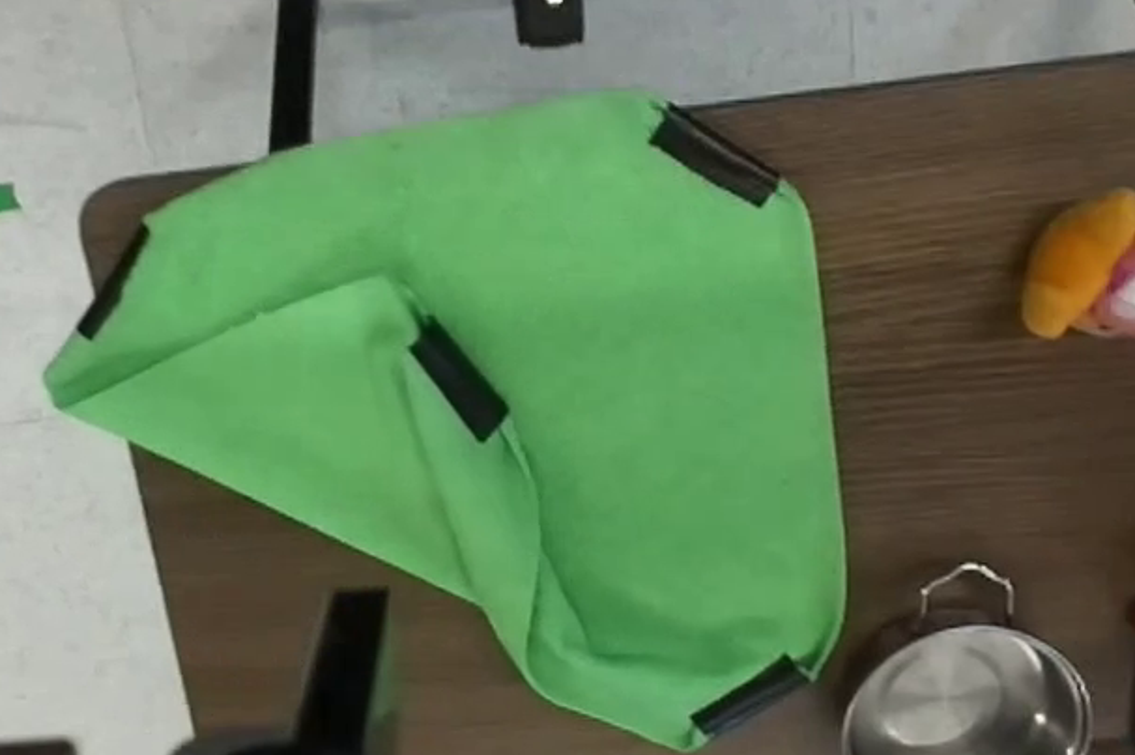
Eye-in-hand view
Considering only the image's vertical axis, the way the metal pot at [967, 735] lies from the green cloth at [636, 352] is down.
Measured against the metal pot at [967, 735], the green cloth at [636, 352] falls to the left in the image.
